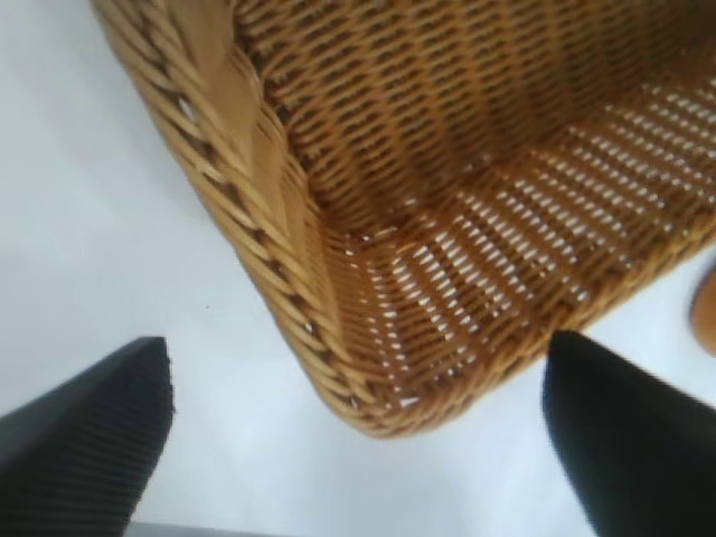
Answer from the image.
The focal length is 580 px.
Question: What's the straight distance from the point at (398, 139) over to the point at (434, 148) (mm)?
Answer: ~19 mm

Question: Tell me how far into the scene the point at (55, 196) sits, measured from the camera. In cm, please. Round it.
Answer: I'd say 20 cm.

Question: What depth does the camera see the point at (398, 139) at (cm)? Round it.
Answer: Roughly 25 cm.

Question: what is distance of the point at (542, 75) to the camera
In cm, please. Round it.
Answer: 27 cm or so.

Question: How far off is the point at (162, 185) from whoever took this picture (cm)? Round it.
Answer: That's 21 cm.

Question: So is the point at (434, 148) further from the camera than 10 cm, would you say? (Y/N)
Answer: Y

